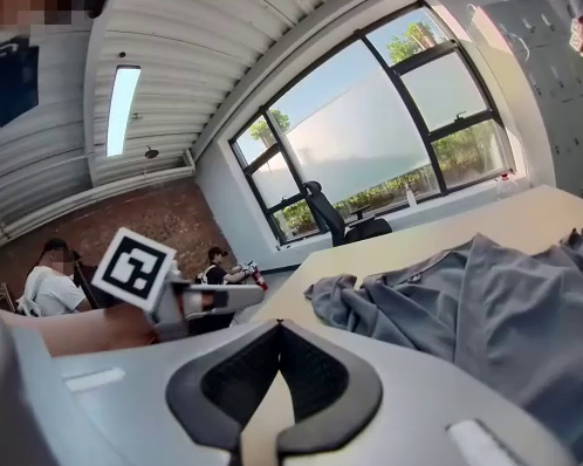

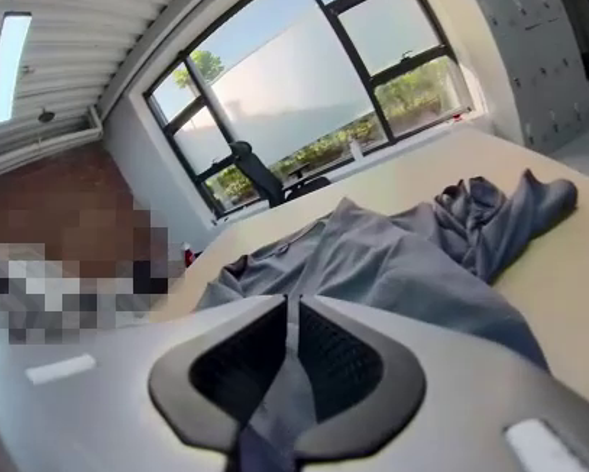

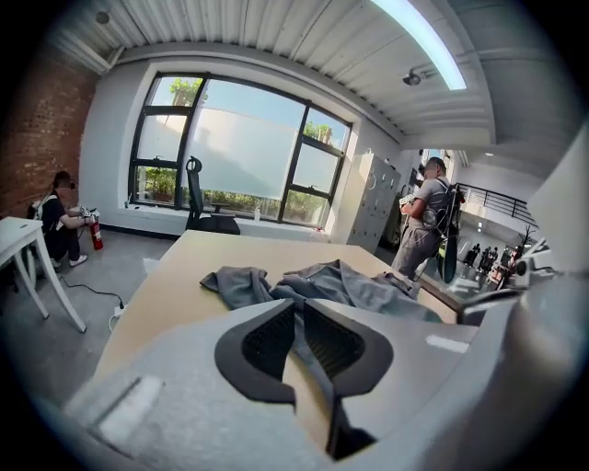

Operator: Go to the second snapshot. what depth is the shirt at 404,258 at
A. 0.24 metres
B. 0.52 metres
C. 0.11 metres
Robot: A.
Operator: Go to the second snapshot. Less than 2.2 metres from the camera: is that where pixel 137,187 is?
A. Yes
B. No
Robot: B.
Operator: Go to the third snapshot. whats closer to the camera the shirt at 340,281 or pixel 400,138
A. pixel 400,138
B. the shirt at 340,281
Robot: B.
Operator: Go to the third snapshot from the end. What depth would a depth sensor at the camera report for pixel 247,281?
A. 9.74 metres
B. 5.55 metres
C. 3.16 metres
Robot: C.
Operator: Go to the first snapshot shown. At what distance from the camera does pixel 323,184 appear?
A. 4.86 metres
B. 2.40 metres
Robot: B.
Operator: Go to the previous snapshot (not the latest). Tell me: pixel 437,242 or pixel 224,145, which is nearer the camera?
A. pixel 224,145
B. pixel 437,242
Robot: B.
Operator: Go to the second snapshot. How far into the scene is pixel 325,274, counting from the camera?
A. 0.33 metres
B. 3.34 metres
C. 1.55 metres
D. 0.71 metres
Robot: A.
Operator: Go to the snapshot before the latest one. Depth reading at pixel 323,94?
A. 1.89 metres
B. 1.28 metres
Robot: A.
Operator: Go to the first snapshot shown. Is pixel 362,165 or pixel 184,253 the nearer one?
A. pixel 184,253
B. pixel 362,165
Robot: B.
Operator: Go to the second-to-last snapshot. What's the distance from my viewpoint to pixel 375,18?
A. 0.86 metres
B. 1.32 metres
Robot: B.
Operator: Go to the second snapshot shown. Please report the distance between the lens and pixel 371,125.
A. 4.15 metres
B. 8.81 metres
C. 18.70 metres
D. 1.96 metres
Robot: D.
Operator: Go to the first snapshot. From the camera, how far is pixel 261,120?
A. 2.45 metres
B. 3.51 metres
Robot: A.
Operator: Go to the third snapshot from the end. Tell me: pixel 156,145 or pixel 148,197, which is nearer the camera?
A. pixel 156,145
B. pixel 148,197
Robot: A.
